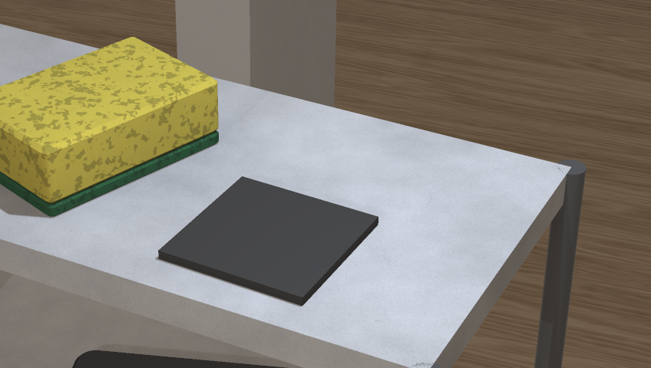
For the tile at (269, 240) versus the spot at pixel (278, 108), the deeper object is the spot at pixel (278, 108).
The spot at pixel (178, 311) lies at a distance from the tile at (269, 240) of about 5.0 cm.
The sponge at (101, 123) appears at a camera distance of 64.8 cm.
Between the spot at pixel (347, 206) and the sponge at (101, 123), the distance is 11.0 cm.
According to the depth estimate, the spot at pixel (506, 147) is 282.1 cm from the camera.
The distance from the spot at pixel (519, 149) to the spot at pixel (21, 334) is 207.9 cm.
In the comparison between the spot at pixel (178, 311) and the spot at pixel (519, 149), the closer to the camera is the spot at pixel (178, 311).
